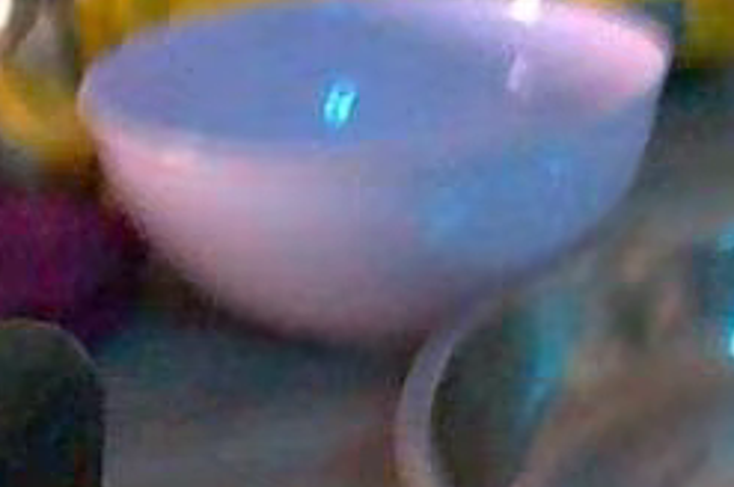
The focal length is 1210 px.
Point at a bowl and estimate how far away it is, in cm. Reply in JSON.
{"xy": [358, 179], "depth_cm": 24.0}
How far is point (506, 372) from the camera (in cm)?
24.4
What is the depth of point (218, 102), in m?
0.323
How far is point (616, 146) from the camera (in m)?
0.264
